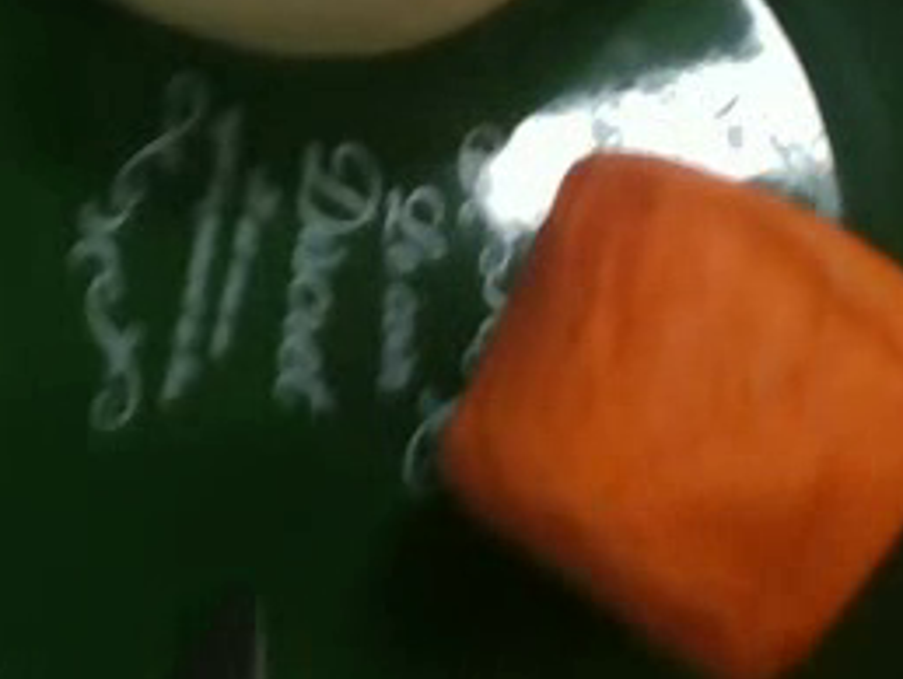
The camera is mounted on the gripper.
I'd like to know the width of the orange chunk seen at [712, 411]. Maybe 5.5 centimetres.
